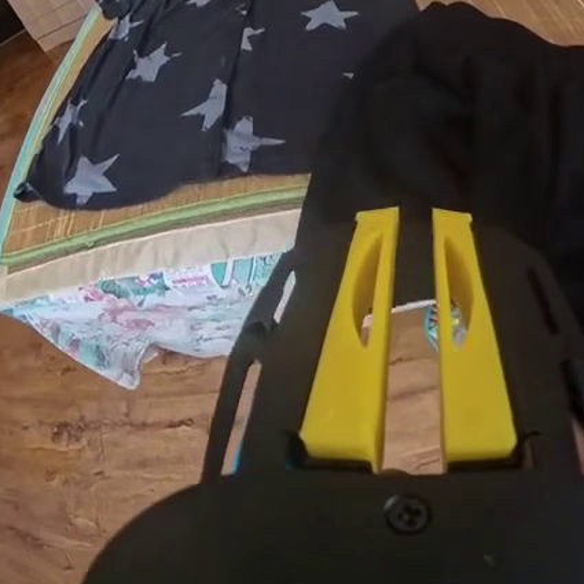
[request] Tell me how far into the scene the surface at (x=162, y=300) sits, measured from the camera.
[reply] Roughly 39.0 cm from the viewpoint.
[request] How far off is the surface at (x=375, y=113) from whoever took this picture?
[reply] Maybe 30.5 cm.
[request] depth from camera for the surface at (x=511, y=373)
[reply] Depth: 6.7 cm.
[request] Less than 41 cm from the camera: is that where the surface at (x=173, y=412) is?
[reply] Nope
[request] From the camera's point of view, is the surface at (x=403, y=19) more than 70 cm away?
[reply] Nope
